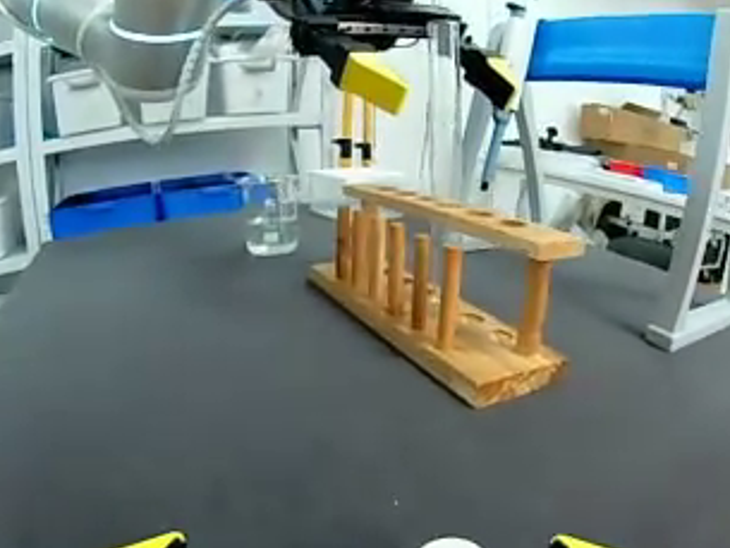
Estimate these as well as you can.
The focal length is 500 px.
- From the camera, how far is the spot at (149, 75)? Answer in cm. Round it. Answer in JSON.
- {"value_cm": 42}
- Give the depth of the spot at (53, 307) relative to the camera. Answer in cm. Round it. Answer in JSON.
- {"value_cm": 41}
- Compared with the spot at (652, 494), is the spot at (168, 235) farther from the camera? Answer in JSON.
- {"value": true}
